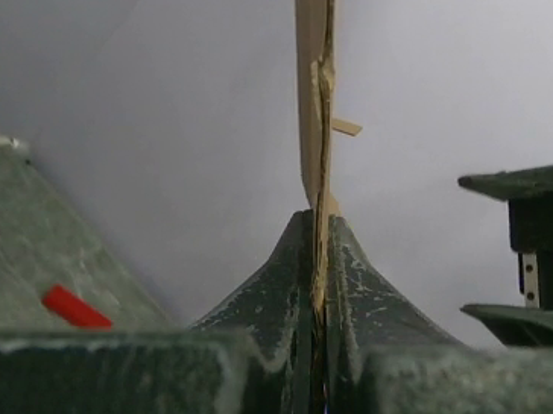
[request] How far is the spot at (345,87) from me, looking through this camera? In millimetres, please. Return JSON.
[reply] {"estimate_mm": 796}
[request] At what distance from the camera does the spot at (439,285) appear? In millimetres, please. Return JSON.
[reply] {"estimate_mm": 796}
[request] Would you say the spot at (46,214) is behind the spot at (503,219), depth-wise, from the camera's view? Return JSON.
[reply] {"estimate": true}
